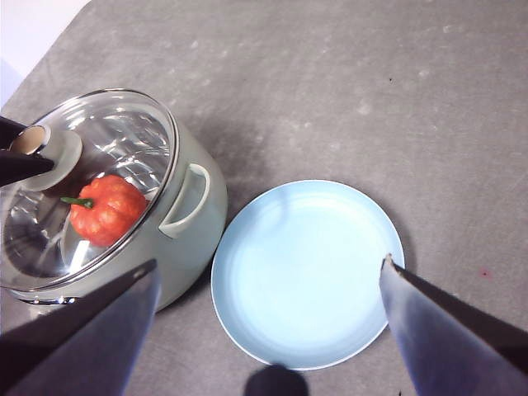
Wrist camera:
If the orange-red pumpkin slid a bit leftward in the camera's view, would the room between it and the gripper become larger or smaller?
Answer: larger
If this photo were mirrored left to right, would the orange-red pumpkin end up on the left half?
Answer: no
